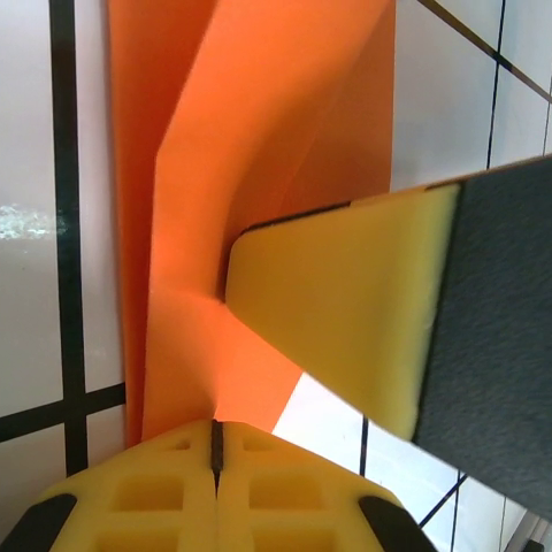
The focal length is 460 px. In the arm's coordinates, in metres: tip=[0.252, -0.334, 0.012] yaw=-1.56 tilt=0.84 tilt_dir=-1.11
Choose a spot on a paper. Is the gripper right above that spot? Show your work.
Paper: pixel (247, 138)
Going straight down, the gripper lands at: (203, 437)
Gap right in the image ≈ 0.004 m
Gap up in the image ≈ 0.061 m
Image right, in the arm's axes = (cos(yaw), sin(yaw)) = (cos(-1.56), sin(-1.56)) = (0.011, -1.000)
Image up, in the arm's axes = (-sin(yaw), cos(yaw)) = (1.000, 0.011)
Move = gap right × image right + gap up × image up = 0.004 × (0.011, -1.000) + 0.061 × (1.000, 0.011) = (0.061, -0.003) m
Target = tip + move = (0.252, -0.334) + (0.061, -0.003) = (0.313, -0.337) m
Distance to move = √(0.061² + (-0.003)²) = 0.061 m
Lined up (within 0.02 m)? 0.061 ≥ 0.02, so no
